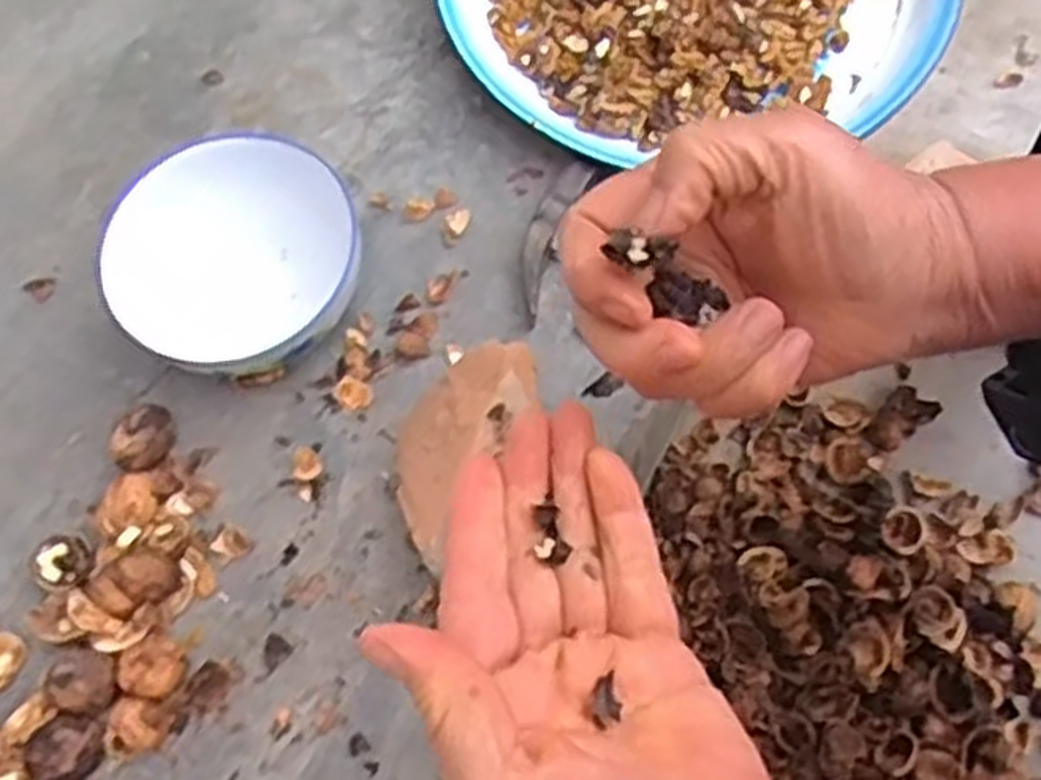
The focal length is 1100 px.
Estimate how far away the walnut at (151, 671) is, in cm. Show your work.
Edge pixels: (116, 667), (187, 667)
Physical size ≈ 3.7 cm
Size in pixels = 187 - 116 = 71 px
Distance from the camera = focal length × physical size / size in pixels = 1100 × 3.7 / 71 = 57.3 cm
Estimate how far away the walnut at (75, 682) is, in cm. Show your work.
Edge pixels: (43, 683), (115, 683)
Physical size ≈ 3.7 cm
Size in pixels = 115 - 43 = 72 px
Distance from the camera = focal length × physical size / size in pixels = 1100 × 3.7 / 72 = 56.5 cm
